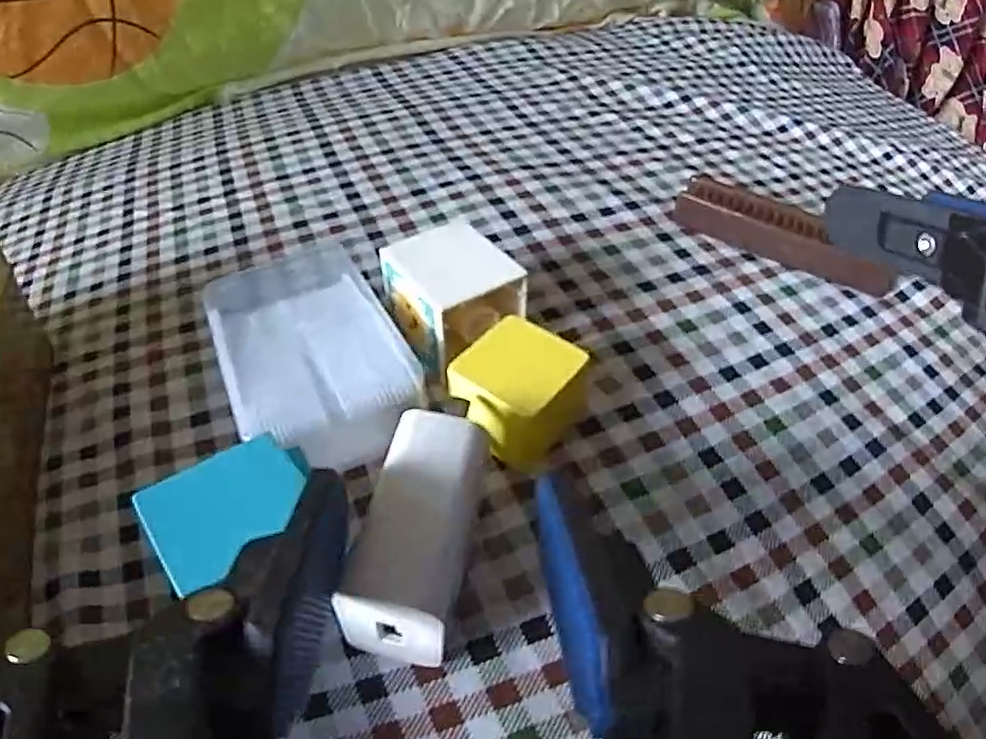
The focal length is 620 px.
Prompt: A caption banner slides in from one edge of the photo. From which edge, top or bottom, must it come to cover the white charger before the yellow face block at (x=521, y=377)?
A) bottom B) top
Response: A

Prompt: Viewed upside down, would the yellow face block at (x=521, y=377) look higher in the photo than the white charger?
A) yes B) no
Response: B

